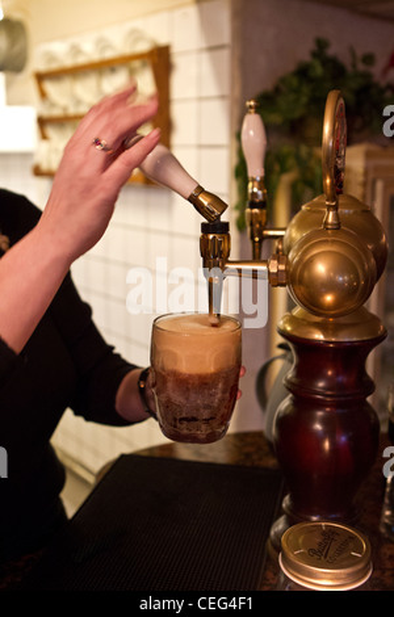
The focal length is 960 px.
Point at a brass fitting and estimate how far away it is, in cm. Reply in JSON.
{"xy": [208, 204], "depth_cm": 97.6}
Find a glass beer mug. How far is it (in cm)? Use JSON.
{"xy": [195, 374], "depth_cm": 99.9}
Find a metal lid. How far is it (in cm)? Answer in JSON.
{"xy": [326, 555], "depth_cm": 88.9}
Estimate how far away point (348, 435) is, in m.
1.043
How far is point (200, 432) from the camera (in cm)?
103.3
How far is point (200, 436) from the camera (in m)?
1.036
